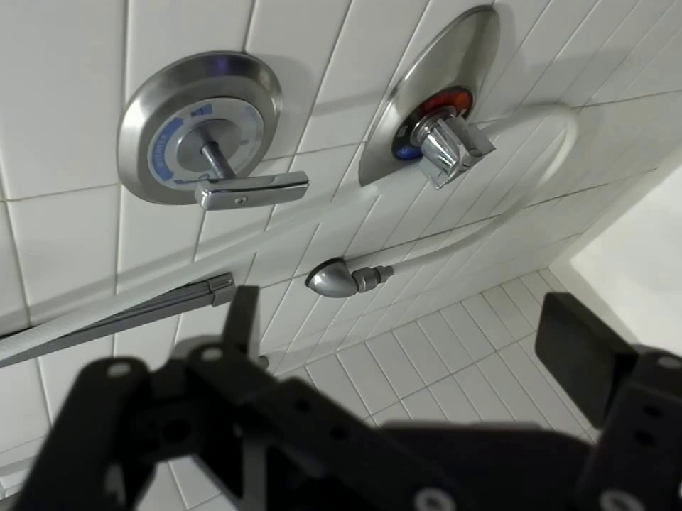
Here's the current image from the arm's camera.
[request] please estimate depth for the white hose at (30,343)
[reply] 0.416 meters
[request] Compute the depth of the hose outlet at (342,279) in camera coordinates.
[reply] 0.693 meters
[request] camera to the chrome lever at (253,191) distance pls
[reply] 0.347 meters
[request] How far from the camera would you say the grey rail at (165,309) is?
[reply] 0.508 meters
